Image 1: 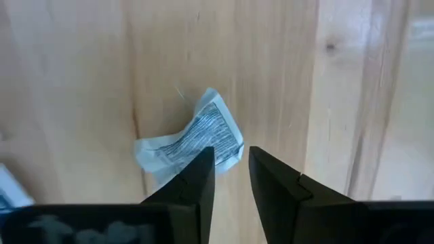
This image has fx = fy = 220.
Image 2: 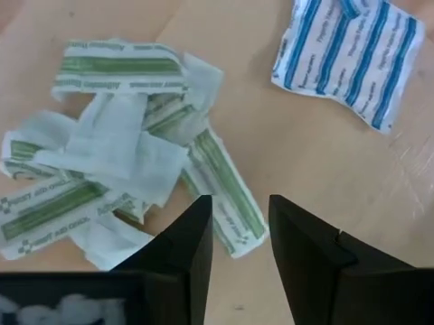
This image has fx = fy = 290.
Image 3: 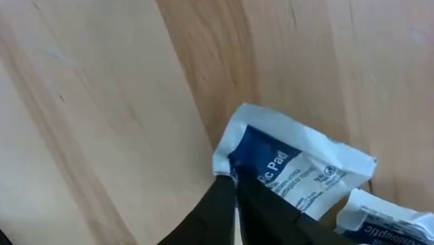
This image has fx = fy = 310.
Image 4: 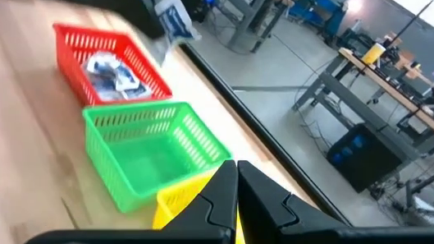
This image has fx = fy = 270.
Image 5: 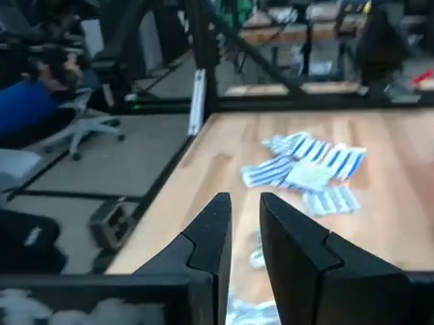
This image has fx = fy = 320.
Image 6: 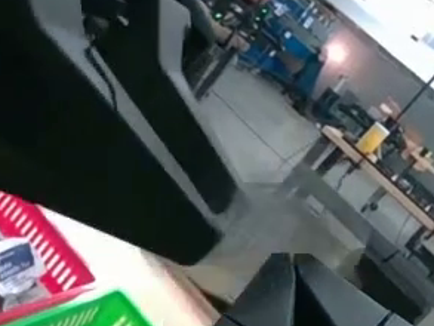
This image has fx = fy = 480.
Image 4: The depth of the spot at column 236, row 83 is 2.87 meters.
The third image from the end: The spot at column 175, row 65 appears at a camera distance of 0.56 meters.
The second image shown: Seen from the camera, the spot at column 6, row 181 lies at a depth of 0.11 meters.
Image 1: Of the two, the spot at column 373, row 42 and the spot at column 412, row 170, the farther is the spot at column 412, row 170.
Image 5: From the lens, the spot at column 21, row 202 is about 2.12 meters away.
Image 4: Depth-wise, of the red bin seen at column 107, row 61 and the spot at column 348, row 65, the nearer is the red bin seen at column 107, row 61.
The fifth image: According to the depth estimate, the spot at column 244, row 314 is 0.30 meters from the camera.
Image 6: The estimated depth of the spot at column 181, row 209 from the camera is 0.11 meters.
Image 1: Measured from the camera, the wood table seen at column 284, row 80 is 0.12 meters away.
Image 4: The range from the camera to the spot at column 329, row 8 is 4.48 meters.
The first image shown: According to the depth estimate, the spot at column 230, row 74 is 0.11 meters from the camera.
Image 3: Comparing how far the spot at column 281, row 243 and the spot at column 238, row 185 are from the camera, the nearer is the spot at column 281, row 243.
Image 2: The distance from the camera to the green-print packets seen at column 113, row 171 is 0.10 meters.
